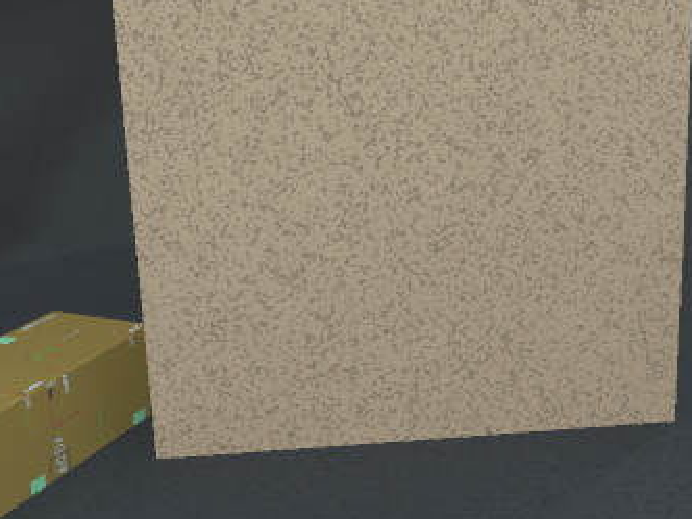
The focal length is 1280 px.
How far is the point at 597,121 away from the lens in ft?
1.49

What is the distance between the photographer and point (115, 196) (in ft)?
2.80

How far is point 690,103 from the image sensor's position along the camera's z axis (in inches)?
42.84

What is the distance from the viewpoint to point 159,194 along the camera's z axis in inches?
17.98

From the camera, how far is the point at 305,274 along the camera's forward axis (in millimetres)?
468

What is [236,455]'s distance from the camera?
19.17 inches

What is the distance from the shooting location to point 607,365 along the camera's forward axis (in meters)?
0.48

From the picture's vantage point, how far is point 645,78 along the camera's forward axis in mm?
451

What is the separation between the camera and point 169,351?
1.558 ft
